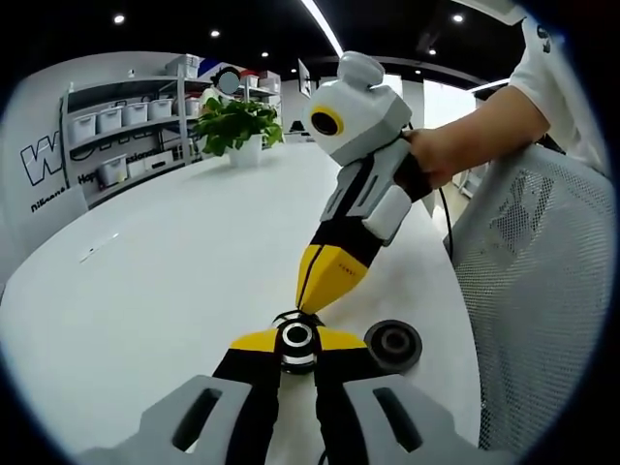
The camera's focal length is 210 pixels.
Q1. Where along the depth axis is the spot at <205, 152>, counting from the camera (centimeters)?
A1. 69.3 centimeters

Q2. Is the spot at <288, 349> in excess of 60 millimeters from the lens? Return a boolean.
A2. True

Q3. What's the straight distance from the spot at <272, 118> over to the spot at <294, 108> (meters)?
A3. 5.236 meters

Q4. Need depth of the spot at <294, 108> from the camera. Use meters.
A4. 4.942 meters

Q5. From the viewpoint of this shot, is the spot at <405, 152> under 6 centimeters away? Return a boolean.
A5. False

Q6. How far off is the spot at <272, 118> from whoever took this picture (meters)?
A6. 0.712 meters

